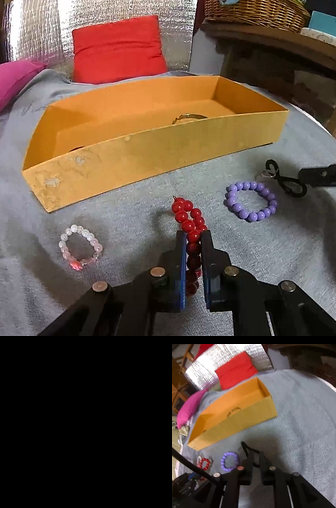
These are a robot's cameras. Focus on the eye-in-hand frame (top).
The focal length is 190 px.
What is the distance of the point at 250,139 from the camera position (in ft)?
0.80

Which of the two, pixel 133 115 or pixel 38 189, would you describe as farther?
pixel 133 115

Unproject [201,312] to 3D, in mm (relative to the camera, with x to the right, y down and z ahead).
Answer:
(22, 107, 105)

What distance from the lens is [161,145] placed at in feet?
0.62

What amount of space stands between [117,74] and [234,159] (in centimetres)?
61.6

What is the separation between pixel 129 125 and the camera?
30.8cm

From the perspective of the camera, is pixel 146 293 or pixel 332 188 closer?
pixel 146 293

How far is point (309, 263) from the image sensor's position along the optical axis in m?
0.12

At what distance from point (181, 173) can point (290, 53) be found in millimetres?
631

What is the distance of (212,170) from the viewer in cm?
22.2

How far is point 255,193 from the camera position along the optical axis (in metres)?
0.19

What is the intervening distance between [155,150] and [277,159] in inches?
7.43

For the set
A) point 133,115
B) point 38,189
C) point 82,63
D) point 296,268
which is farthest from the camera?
point 82,63

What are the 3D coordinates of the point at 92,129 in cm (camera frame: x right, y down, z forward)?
(-13.3, -6.9, 30.3)

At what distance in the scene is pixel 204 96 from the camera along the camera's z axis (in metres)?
0.40

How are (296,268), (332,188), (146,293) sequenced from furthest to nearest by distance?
1. (332,188)
2. (296,268)
3. (146,293)

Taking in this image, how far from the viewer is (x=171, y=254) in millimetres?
91

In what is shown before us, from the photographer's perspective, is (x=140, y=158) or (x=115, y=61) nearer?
(x=140, y=158)

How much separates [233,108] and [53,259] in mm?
396

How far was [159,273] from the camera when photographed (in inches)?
2.85

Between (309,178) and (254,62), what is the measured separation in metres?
1.00

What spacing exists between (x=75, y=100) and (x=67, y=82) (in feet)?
1.15

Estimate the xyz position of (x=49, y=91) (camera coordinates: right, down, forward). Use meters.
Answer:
(-0.356, -0.234, 0.432)
